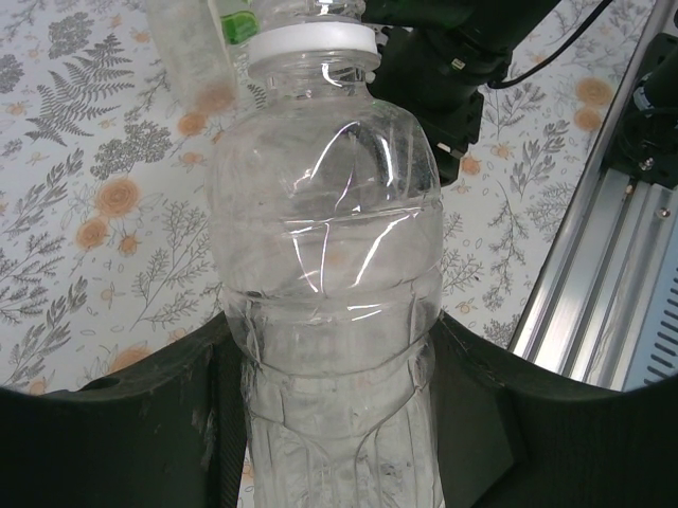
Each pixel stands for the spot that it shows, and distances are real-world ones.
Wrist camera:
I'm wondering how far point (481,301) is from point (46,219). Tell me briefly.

About 40.9 centimeters.

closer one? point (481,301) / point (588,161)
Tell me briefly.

Point (481,301), by the look of it.

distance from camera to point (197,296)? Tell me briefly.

It's roughly 36.2 centimeters from the lens.

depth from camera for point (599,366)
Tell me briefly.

Roughly 33.8 centimeters from the viewpoint.

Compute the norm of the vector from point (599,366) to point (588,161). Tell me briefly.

Roughly 20.4 centimeters.

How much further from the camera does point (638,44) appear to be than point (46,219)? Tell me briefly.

The gap is 8.2 centimeters.

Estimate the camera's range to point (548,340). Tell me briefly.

Around 34.7 centimeters.

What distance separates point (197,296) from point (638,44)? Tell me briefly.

The distance is about 55.5 centimeters.

